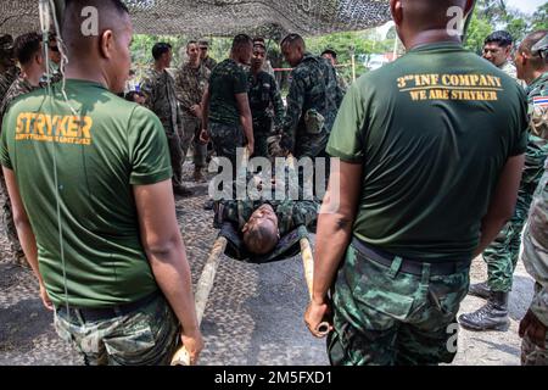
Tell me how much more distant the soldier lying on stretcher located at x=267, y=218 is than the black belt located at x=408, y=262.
128 cm
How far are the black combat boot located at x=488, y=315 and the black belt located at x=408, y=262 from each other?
142 cm
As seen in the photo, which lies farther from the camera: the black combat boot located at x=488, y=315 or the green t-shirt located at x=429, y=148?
the black combat boot
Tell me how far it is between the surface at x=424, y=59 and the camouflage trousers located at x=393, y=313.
70 cm
